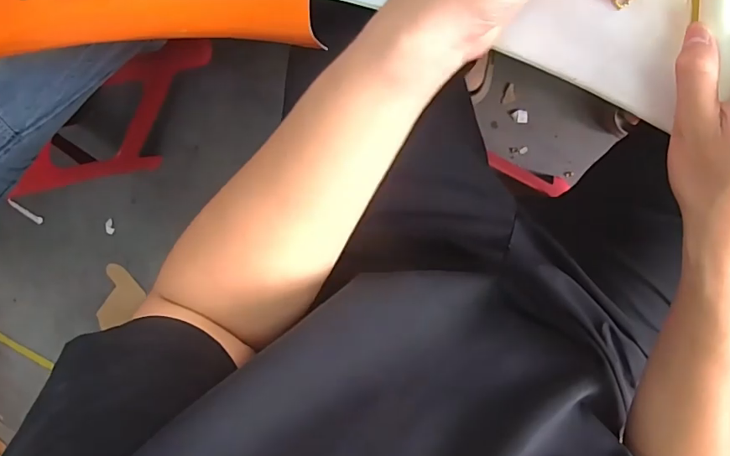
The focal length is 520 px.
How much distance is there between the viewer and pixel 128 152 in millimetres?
1048

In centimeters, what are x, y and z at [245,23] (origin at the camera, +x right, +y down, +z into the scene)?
(-8.1, -14.1, 32.2)

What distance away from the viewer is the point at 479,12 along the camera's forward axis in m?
0.207

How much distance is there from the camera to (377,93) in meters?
0.239

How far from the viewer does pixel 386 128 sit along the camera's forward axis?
0.271 meters

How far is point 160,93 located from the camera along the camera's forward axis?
102.1 centimetres

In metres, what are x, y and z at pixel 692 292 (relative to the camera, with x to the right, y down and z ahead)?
(0.194, 0.029, 0.262)

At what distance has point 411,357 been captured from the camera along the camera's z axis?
0.283m

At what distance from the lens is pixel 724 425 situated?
0.938 ft

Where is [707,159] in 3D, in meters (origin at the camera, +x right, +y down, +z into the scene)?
(0.169, -0.045, 0.219)

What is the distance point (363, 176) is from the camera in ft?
0.973

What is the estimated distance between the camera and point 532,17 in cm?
28.0
